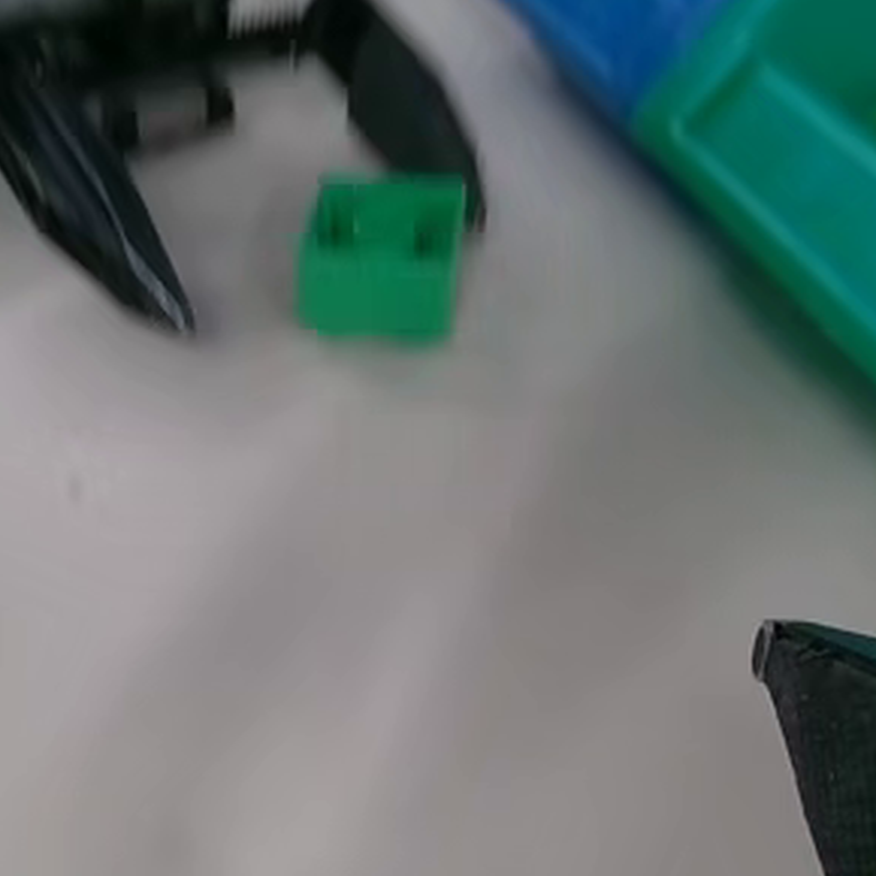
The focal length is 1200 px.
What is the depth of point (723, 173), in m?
0.25
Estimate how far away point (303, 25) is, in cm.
29.9
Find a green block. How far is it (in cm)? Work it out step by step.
Location: (382, 252)
Edges: (375, 338), (386, 178)
Size in pixels = √((386 - 375)² + (338 - 178)²) = 160 px
Real size ≈ 3.4 cm
Depth = focal length · real size / size in pixels = 1200 · 3.4 / 160 = 25.5 cm
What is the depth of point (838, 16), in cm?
25.4
